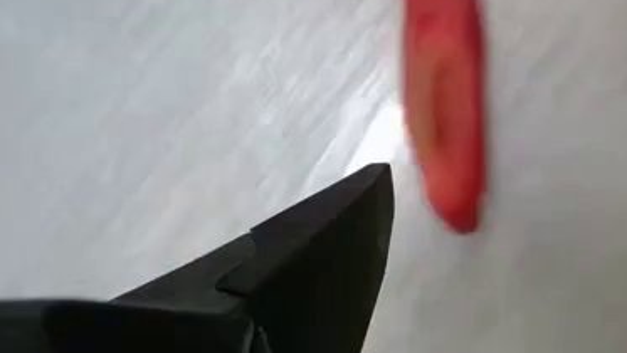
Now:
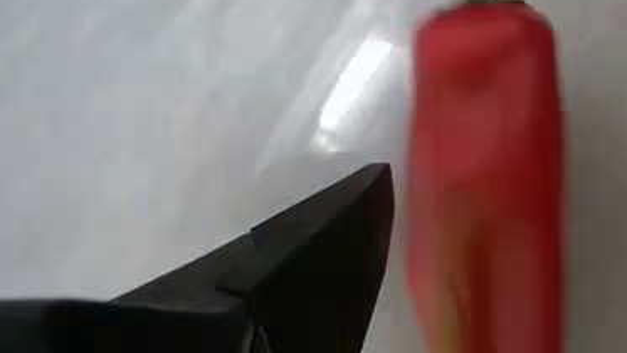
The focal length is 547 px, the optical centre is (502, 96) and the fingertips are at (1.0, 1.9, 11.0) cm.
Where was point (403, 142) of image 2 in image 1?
[398, 62]
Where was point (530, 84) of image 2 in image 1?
[463, 8]
